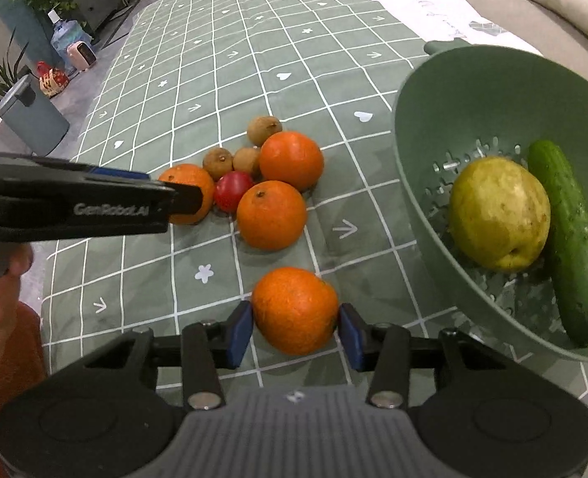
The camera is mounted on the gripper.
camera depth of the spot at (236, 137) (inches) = 10
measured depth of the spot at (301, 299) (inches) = 5
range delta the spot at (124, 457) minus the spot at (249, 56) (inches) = -11
